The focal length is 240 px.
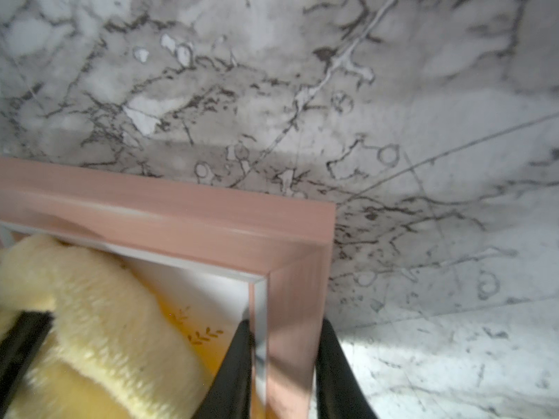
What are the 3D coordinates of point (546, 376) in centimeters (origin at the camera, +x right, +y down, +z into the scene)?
(8.6, 5.0, 7.5)

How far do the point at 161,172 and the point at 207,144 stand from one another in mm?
21

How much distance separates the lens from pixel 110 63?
2.68 inches

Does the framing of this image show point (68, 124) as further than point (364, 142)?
Yes

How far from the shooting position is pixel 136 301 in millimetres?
86

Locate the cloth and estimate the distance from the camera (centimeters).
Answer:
(96, 308), 8.0 centimeters

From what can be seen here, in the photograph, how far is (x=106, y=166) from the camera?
0.084 meters

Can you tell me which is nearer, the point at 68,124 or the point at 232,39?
the point at 232,39

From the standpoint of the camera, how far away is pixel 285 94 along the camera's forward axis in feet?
0.195

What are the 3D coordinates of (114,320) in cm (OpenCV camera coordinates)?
(-5.5, 3.4, 8.0)

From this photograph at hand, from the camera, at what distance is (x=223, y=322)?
0.097 meters

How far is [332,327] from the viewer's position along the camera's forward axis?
84 mm

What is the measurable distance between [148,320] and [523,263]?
0.385 ft

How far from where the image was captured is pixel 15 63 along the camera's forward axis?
75 millimetres

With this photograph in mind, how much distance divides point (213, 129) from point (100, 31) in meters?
0.038

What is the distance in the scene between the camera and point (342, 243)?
0.074m

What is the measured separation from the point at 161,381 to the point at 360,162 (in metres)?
0.091
